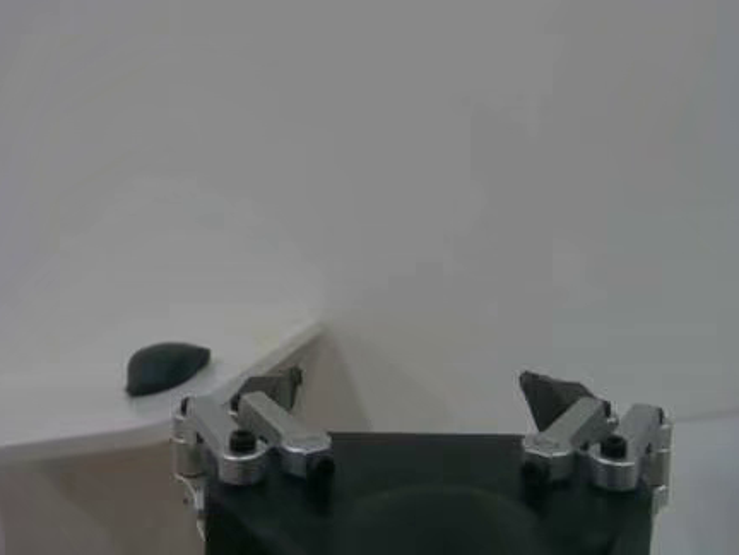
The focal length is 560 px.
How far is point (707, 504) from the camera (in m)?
0.507
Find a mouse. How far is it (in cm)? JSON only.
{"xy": [166, 364], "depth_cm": 56.7}
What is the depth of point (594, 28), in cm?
63.1
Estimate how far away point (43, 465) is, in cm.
90.4
